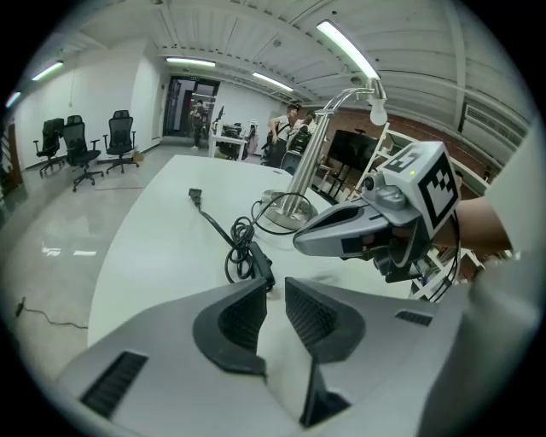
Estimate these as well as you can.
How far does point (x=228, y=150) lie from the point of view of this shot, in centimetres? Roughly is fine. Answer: 227
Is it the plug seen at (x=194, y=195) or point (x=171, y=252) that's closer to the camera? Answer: point (x=171, y=252)
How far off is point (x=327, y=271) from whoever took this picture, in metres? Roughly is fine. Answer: 0.20
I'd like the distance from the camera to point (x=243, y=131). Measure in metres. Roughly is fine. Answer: 2.23
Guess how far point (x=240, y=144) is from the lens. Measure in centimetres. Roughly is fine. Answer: 200
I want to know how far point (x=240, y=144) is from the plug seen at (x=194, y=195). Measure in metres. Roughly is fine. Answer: 2.17
